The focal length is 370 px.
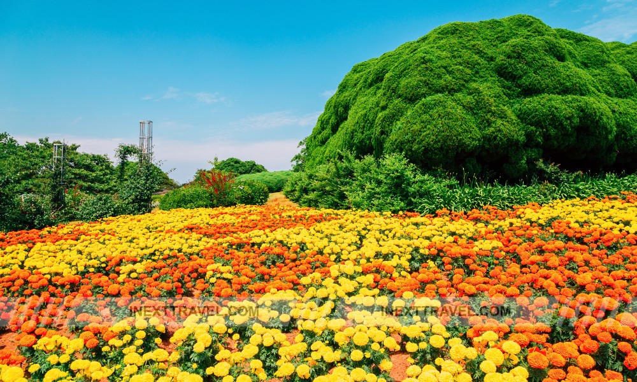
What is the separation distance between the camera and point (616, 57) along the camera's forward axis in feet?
46.9

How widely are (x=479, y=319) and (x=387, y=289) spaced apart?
1268mm

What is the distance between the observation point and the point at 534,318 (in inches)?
135

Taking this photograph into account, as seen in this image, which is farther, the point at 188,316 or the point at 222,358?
the point at 188,316

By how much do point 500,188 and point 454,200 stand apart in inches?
62.1

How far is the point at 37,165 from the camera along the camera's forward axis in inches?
933

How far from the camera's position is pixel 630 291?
352cm

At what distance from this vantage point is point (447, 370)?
105 inches

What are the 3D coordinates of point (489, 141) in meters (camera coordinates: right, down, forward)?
(4.57, -1.34, 9.88)

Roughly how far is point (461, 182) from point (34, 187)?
1880cm

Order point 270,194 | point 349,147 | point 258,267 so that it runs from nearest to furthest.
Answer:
point 258,267 < point 349,147 < point 270,194

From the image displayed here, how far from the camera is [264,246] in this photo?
5789mm

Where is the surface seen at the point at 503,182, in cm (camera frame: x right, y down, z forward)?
(545, -25, 1088)

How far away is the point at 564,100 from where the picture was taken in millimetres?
10445

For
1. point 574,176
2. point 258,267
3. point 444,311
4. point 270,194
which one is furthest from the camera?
point 270,194

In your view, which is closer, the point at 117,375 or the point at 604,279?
the point at 117,375

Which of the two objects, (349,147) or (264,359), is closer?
(264,359)

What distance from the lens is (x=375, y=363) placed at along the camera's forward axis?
298 centimetres

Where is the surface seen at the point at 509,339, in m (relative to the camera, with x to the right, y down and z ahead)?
(1.53, 1.18, 2.96)

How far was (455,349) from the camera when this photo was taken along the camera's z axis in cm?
281

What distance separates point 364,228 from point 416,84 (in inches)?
231

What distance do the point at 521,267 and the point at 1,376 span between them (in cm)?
535

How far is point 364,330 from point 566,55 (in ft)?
42.2
